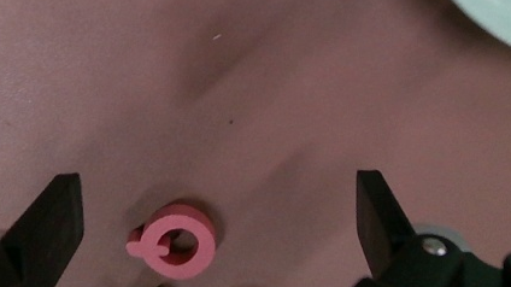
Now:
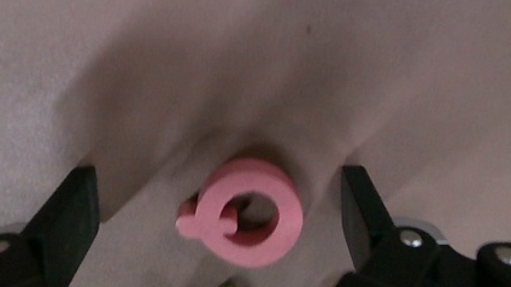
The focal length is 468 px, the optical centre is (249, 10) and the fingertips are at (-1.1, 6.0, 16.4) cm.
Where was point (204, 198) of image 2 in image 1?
[147, 229]
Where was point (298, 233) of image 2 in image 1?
[211, 258]
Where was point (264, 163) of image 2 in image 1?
[193, 210]
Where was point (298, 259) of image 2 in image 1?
[210, 275]
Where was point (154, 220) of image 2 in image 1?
[111, 241]
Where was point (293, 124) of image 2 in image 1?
[216, 185]
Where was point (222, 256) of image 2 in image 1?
[156, 269]
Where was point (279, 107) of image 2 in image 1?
[206, 173]
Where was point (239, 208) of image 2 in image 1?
[171, 238]
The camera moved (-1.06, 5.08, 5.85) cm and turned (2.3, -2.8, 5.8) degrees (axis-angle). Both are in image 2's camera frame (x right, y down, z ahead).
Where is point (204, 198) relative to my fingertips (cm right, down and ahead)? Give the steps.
Match in image 1: (147, 229)
Lens distortion: small
Corrected for the turn = (147, 229) rotated by (-2.3, 2.8, -5.8) degrees = (193, 259)
Disparity in y = 259 − 198 = 61 px
Pixels from centre = 259 − 10 = 249 px
Depth = (focal length × move down − pixels from centre × move ahead) / disparity = (468 × 5.08 − 249 × 5.85) / 61 = (2377.44 − 1456.65) / 61 = 920.79 / 61 = 15.1 cm
Right of the camera = (x − centre x) × depth / focal length = (204 − 249) × 15.1 / 468 = -1.5 cm
Down from the camera = (y − centre y) × depth / focal length = (198 − 10) × 15.1 / 468 = 6.1 cm
Offset = (right, down, depth) − fingertips = (-1.5, 6.1, 15.1) − (-1.1, 6.0, 16.4) = (-0.4, 0.1, -1.3) cm
Between the fingers? yes
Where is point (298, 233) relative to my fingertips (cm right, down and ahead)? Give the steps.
Match in image 1: (211, 258)
Lens distortion: small
Corrected for the turn = (211, 258) rotated by (-2.3, 2.8, -5.8) degrees = (260, 284)
Disparity in y = 284 − 233 = 51 px
Pixels from centre = 284 − 10 = 274 px
Depth = (focal length × move down − pixels from centre × move ahead) / disparity = (468 × 5.08 − 274 × 5.85) / 51 = (2377.44 − 1602.9) / 51 = 774.54 / 51 = 15.2 cm
Right of the camera = (x − centre x) × depth / focal length = (298 − 249) × 15.2 / 468 = 1.6 cm
Down from the camera = (y − centre y) × depth / focal length = (233 − 10) × 15.2 / 468 = 7.2 cm
Offset = (right, down, depth) − fingertips = (1.6, 7.2, 15.2) − (-1.1, 6.0, 16.4) = (2.7, 1.2, -1.2) cm
Between the fingers? maybe
